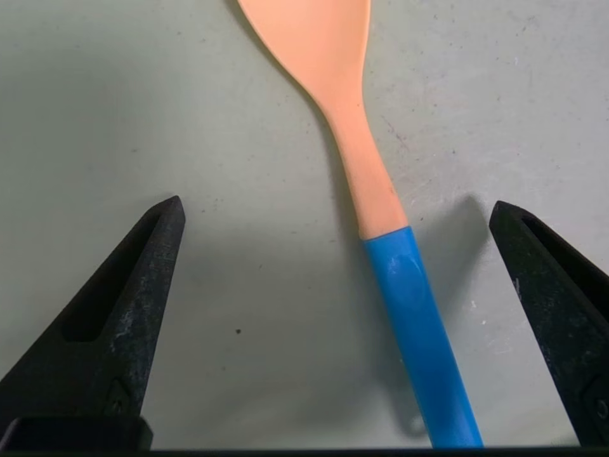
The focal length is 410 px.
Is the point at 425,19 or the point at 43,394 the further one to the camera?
the point at 425,19

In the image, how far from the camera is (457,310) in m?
0.135

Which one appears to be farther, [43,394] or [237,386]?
[237,386]

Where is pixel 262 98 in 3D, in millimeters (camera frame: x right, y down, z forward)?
(-13, -39, 123)

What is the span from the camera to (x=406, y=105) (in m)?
0.126

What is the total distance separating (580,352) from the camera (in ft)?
0.265

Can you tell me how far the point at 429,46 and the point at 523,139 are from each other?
42mm

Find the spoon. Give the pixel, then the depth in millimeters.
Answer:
[373, 209], 120 millimeters

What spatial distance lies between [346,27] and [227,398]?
120 millimetres

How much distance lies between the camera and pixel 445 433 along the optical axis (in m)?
0.118

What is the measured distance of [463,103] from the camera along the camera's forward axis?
0.127m

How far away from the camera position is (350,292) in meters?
0.132

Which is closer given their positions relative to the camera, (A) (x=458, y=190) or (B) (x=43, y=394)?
(B) (x=43, y=394)

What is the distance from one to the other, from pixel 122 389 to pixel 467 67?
0.127 meters

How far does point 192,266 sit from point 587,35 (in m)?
0.143

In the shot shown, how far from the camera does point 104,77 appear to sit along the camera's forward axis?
11.9cm

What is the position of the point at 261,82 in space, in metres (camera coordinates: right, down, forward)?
(-0.013, -0.044, 0.122)

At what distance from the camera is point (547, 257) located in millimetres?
93
